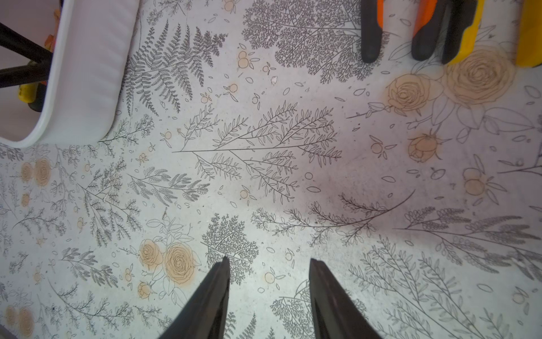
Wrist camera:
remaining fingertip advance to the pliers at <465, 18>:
9cm
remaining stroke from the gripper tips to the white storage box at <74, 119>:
12cm
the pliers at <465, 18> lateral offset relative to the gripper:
13cm right
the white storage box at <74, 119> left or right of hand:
left
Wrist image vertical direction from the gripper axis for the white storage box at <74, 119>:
up
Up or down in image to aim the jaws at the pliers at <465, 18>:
up
